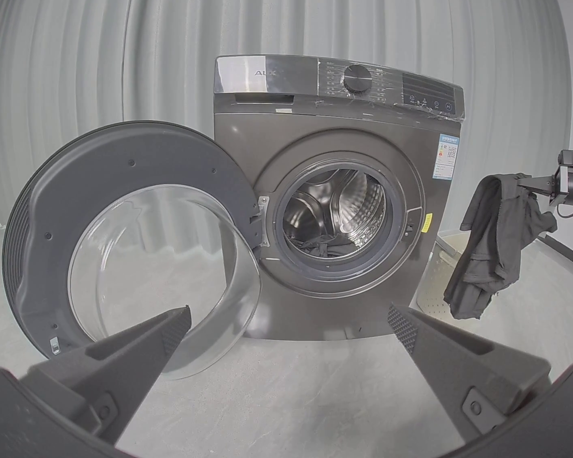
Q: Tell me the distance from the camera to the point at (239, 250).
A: 367mm
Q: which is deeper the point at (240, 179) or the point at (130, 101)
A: The point at (130, 101)
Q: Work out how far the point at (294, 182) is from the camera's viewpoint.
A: 458mm
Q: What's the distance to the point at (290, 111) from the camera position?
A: 383mm
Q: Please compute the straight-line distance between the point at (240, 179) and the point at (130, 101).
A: 883mm
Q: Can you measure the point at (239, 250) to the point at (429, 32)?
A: 1335mm
